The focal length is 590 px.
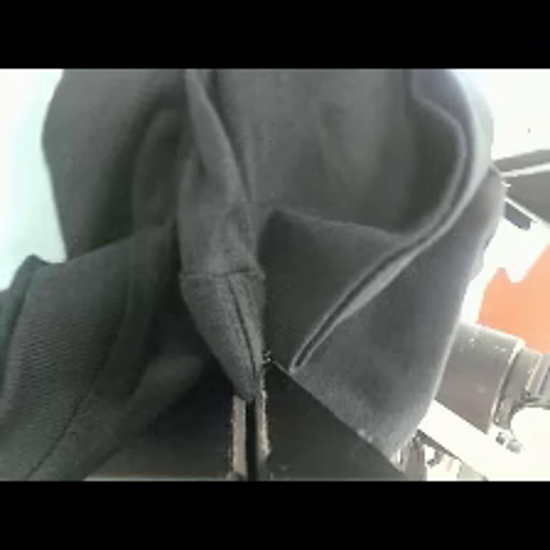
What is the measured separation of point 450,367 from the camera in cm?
53.7

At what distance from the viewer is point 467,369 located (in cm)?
52.7
